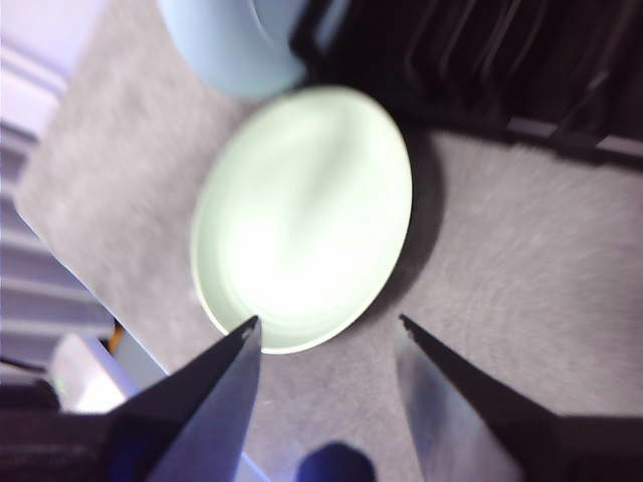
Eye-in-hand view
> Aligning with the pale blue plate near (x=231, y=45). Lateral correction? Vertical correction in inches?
2 inches left and 3 inches up to line up with the pale blue plate near (x=231, y=45).
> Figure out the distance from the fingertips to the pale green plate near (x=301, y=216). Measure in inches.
About 9 inches straight-line.
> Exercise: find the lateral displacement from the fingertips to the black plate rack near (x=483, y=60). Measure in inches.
I'd say 3 inches right.
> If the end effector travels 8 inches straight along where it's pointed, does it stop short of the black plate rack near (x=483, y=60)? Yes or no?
no
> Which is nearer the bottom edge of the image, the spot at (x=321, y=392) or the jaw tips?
The spot at (x=321, y=392) is nearer the bottom of the image than the jaw tips.
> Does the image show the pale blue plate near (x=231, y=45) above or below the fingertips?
In the image, the pale blue plate near (x=231, y=45) is above the fingertips.
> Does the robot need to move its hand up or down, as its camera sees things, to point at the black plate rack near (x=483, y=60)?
Needs to go up.
